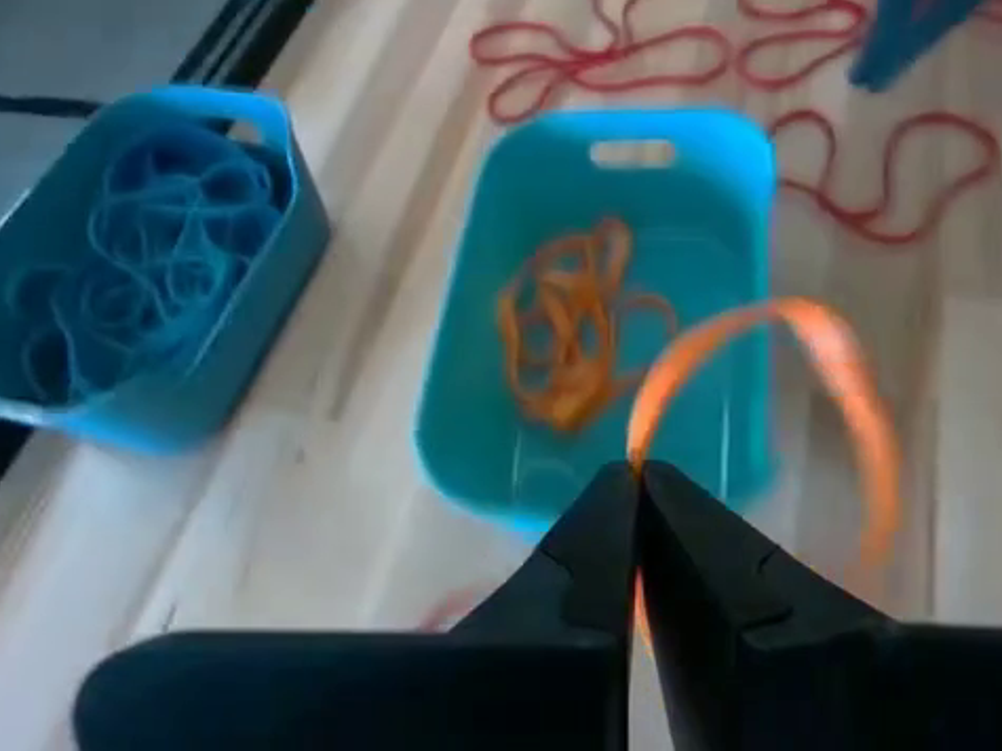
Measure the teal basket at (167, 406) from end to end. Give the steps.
True span ≈ 14.9 cm
Edge pixels: (28, 423), (286, 113)
Apparent span = √((286 - 28)² + (423 - 113)²) = 403 px
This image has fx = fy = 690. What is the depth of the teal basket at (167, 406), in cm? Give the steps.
Depth = focal length · true span / apparent span = 690 · 14.9 / 403 = 25.5 cm
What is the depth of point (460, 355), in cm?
22.7
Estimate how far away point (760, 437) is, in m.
0.226
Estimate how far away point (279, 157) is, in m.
0.297
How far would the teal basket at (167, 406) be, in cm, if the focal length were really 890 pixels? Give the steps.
Depth = focal length · true span / apparent span = 890 · 14.9 / 403 = 32.9 cm
